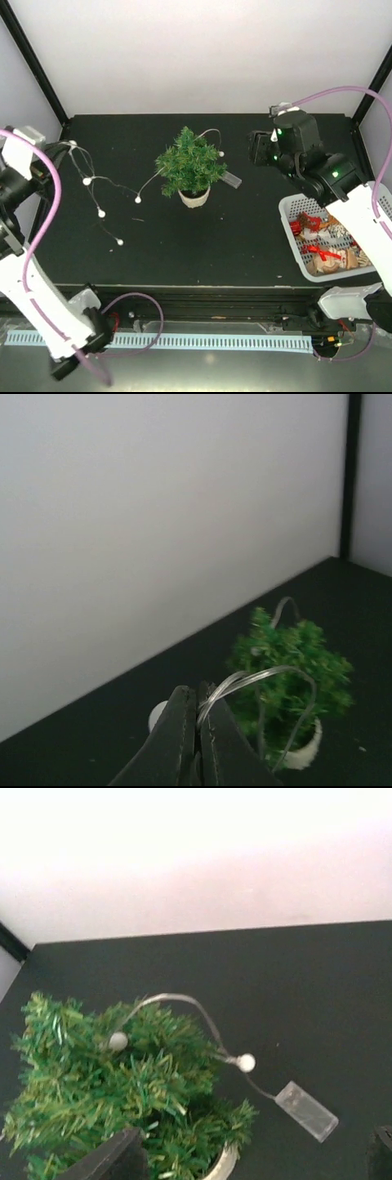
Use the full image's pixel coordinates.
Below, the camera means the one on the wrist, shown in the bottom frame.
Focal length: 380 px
Measure how far the battery box at (307, 1112) is from the gripper's fingertips. (in cm) Spell it out. Thirty-seven centimetres.
Is the tree at (117, 1082) further left than the gripper is? (Y/N) Y.
How far ahead, along the approach direction, is the tree at (117, 1082) from the gripper fingers, in cm? Spell it out. Fourteen centimetres.
